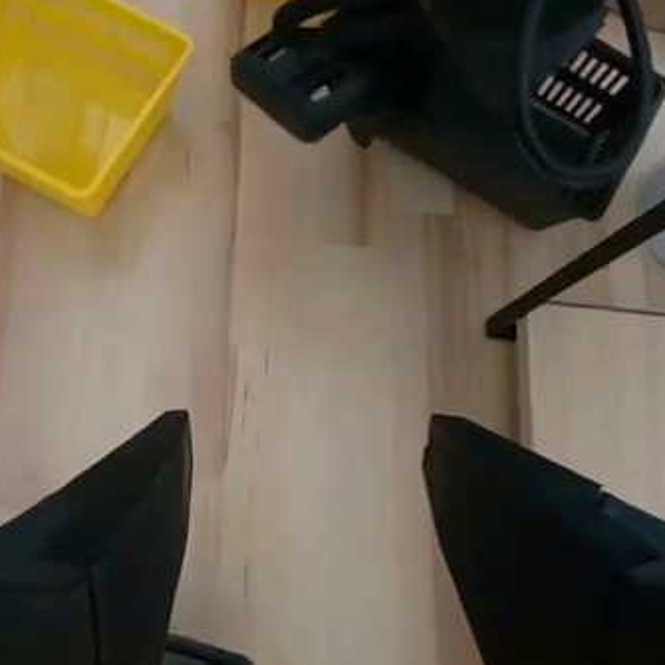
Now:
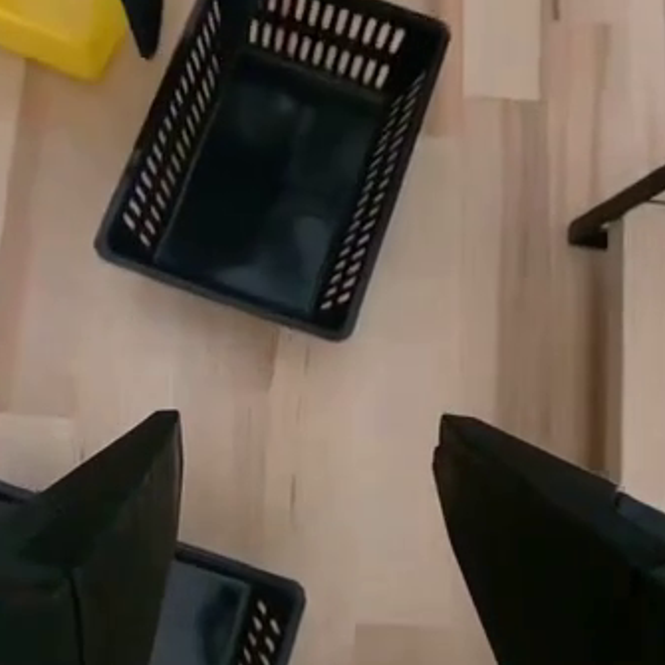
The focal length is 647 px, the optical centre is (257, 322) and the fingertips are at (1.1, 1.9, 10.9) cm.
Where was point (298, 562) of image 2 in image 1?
[252, 643]
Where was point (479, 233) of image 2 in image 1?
[406, 328]
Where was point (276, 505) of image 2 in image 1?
[231, 592]
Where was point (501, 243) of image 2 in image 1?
[426, 337]
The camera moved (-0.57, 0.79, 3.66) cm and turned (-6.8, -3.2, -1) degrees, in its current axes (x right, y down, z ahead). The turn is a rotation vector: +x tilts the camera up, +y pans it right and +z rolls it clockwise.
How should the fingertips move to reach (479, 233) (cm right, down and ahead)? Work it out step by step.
In image 1: (406, 328)
Lens distortion: small
With the camera's turn undone = (406, 328) rotated by (6.8, 3.2, 1) degrees = (446, 253)
Shift in x = 446 - 479 = -33 px
Pixels from centre = 446 - 257 = 189 px
Depth = (focal length × move right - pixels from centre × move ahead) / shift = (647 × (-0.57) - 189 × 3.66) / (-33) = (-368.79 - 691.74) / (-33) = -1060.53 / (-33) = 32.1 cm
Right of the camera = (x - centre x) × depth / focal length = (479 - 257) × 32.1 / 647 = 11.0 cm
Down from the camera = (y - centre y) × depth / focal length = (233 - 322) × 32.1 / 647 = -4.4 cm
From the fingertips = (right, down, depth) - fingertips = (11.0, -4.4, 32.1) - (1.1, 1.9, 10.9) = (9.9, -6.3, 21.2) cm
Between the fingers? no
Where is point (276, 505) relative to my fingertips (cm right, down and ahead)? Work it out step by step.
In image 1: (231, 592)
Lens distortion: small, but there's too little parallax to triangulate reliably
Depth ≈ 30.2 cm
Right of the camera = (x - centre x) × depth / focal length = (276 - 257) × 30.2 / 647 = 0.9 cm
Down from the camera = (y - centre y) × depth / focal length = (505 - 322) × 30.2 / 647 = 8.5 cm
From the fingertips = (right, down, depth) - fingertips = (0.9, 8.5, 30.2) - (1.1, 1.9, 10.9) = (-0.2, 6.6, 19.3) cm
Between the fingers? no
